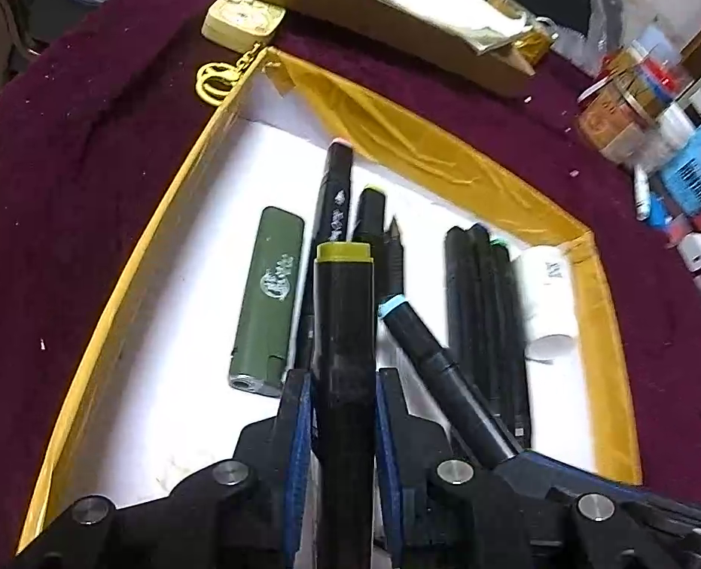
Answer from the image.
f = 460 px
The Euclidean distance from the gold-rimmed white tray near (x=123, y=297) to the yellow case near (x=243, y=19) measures 221 mm.
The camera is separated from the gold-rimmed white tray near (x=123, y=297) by 113 mm.
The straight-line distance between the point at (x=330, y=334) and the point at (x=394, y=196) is 152 mm.
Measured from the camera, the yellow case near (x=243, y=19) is 253 mm away.
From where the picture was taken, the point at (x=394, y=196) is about 246 mm away.
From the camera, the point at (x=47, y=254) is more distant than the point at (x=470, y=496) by 68 mm.
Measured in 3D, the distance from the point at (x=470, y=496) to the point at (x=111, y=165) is 178 mm.
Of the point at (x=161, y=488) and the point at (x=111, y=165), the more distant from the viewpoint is the point at (x=111, y=165).
